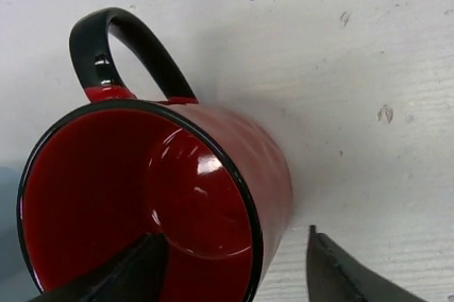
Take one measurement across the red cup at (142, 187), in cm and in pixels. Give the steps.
Real size ≈ 8.2 cm
Edges: (49, 129), (267, 266)
Size in the image = √((267 − 49)² + (266 − 129)²) = 257 px
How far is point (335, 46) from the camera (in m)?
0.186
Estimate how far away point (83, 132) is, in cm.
14.3
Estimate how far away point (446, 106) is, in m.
0.179
